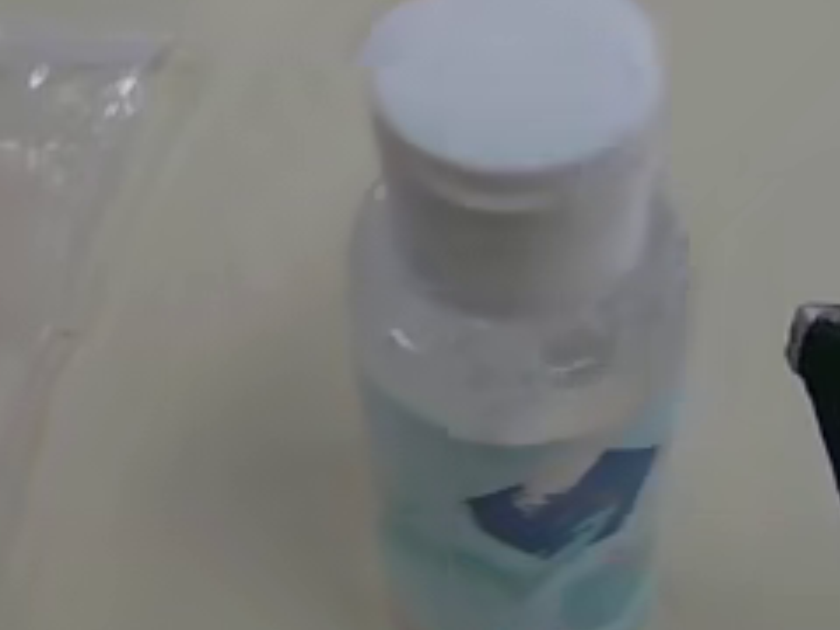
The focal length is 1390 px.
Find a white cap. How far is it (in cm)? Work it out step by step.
Pixel: (516, 78)
Edges: (382, 163), (658, 116)
Apparent size = sqrt((658 - 382)**2 + (163 - 116)**2) = 280 px
Physical size ~ 2.1 cm
Depth = focal length * physical size / apparent size = 1390 * 2.1 / 280 = 10.4 cm
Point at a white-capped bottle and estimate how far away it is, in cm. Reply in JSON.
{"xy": [523, 260], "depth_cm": 10.8}
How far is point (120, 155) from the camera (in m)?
0.25
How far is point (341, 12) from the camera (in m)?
0.27
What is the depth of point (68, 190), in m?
0.25
